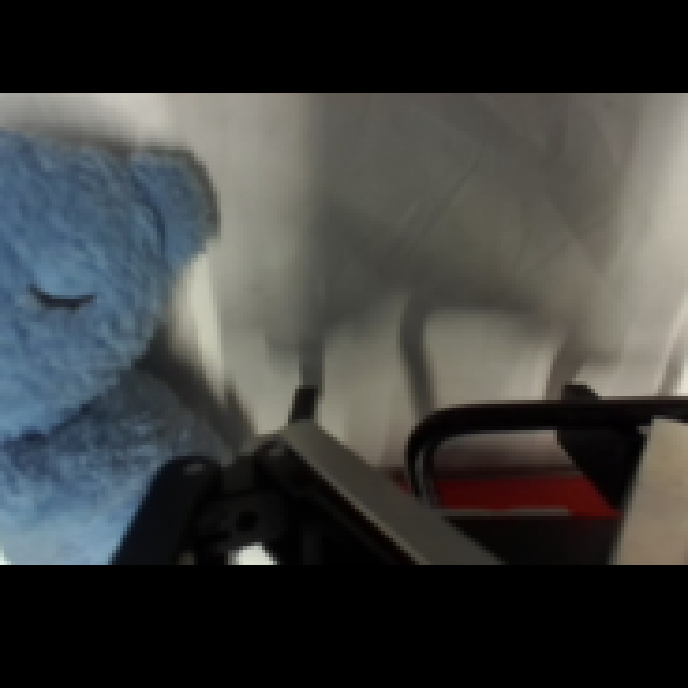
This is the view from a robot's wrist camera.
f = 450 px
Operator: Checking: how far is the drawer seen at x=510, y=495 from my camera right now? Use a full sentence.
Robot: Seen from the camera, the drawer seen at x=510, y=495 lies at a depth of 18.8cm.
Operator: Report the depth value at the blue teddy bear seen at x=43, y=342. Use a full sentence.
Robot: From the lens, the blue teddy bear seen at x=43, y=342 is about 10.0cm away.
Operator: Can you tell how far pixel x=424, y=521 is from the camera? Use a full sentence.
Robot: The distance from the camera to pixel x=424, y=521 is 7.8cm.
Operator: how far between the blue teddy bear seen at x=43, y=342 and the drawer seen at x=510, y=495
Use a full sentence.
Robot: The drawer seen at x=510, y=495 lies at a distance from the blue teddy bear seen at x=43, y=342 of about 17.3cm.
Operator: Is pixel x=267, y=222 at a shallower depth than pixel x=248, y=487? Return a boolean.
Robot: False
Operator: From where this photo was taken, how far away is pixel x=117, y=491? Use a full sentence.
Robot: Pixel x=117, y=491 has a depth from the camera of 11.7cm.
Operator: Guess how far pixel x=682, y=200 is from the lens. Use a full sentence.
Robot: The depth of pixel x=682, y=200 is 13.3cm.
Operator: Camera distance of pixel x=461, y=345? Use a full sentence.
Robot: From the look of it, pixel x=461, y=345 is 15.8cm from the camera.
